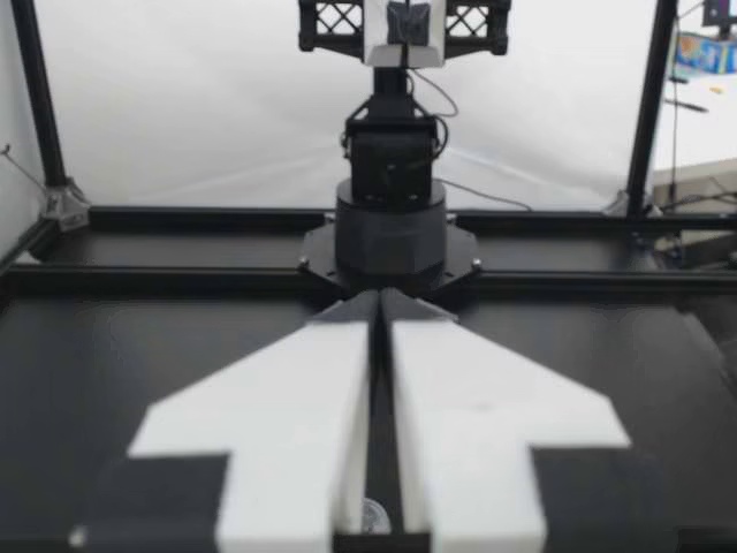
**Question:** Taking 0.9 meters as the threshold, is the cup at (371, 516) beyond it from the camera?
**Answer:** no

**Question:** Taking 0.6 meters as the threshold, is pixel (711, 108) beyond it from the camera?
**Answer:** yes

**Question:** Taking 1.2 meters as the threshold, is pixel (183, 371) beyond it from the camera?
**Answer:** no

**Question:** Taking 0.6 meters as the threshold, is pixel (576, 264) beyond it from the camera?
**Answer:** yes

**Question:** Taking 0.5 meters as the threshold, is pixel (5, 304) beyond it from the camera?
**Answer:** yes

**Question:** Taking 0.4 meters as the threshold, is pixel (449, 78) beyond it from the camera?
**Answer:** yes

